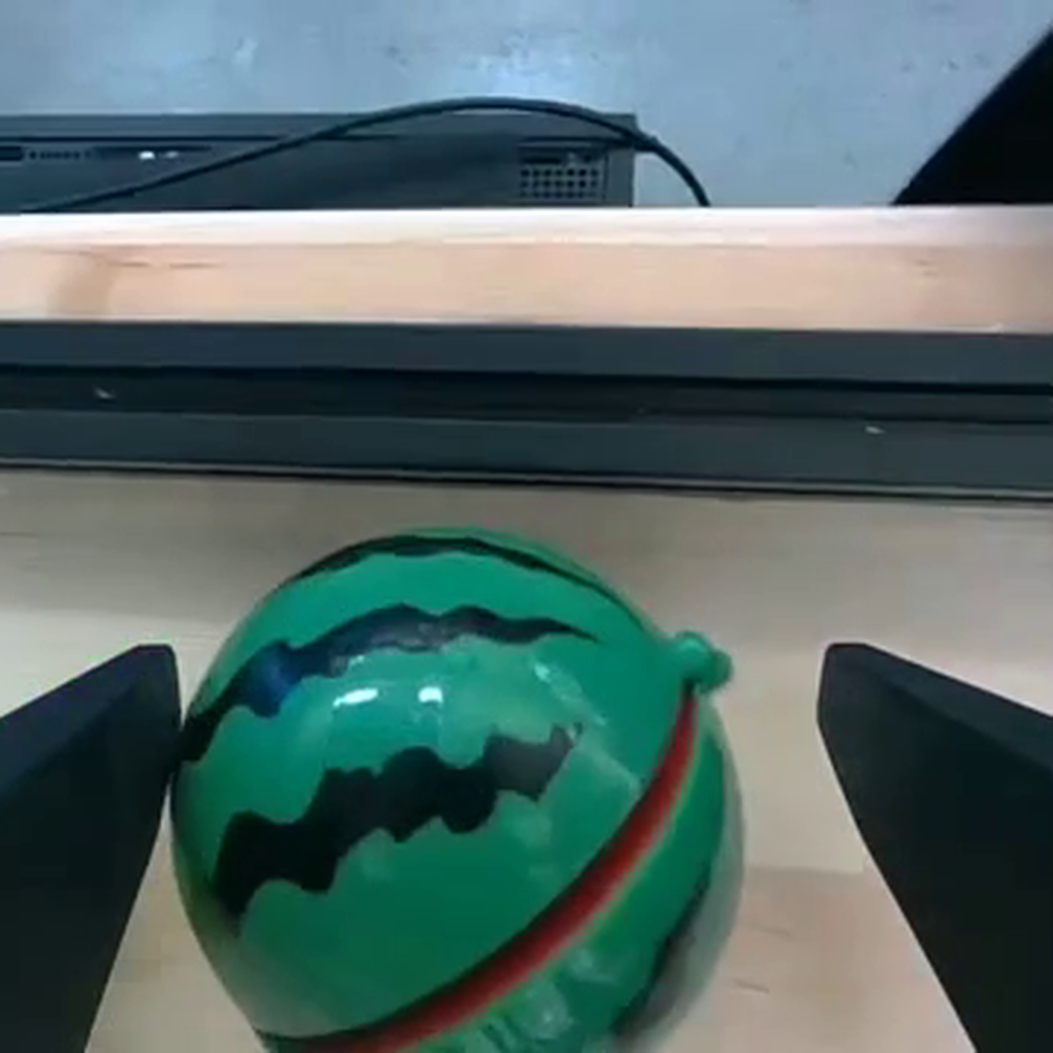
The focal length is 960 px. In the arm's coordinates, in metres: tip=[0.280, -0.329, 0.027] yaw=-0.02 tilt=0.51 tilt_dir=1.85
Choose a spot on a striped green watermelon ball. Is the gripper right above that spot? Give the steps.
Striped green watermelon ball: at (457, 791)
Spot straight below the gripper: (529, 686)
Error right in the picture ≈ -0.005 m
Error up in the picture ≈ -0.008 m
Picture right, in the arm's axes = (cos(yaw), sin(yaw)) = (cos(-0.02), sin(-0.02)) = (1.000, -0.020)
Picture up, in the arm's axes = (-sin(yaw), cos(yaw)) = (0.020, 1.000)
Move = error right × picture right + error up × picture up = -0.005 × (1.000, -0.020) + (-0.008) × (0.020, 1.000) = (-0.005, -0.008) m
New position = tip + move = (0.280, -0.329) + (-0.005, -0.008) = (0.275, -0.337) m
Length of the move = √((-0.005)² + (-0.008)²) = 0.009 m
Lined up (within 0.02 m)? 0.009 < 0.02, so yes
